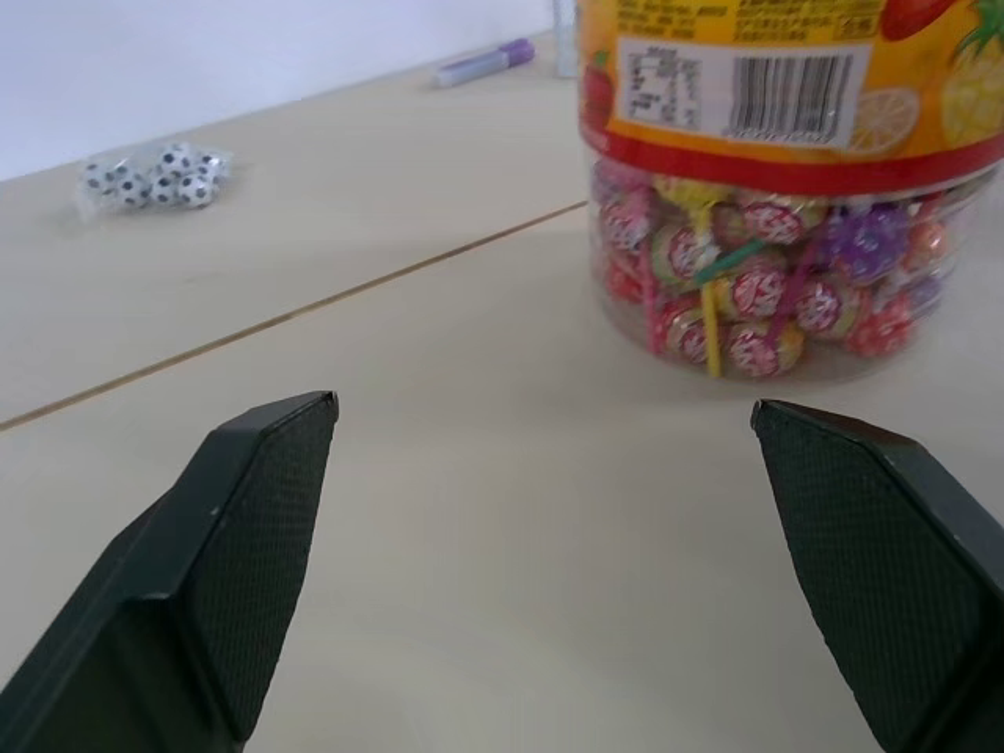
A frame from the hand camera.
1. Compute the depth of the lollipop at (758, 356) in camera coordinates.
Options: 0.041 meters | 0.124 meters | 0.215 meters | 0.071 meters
0.215 meters
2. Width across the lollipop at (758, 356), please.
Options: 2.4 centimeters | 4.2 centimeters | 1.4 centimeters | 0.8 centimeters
2.4 centimeters
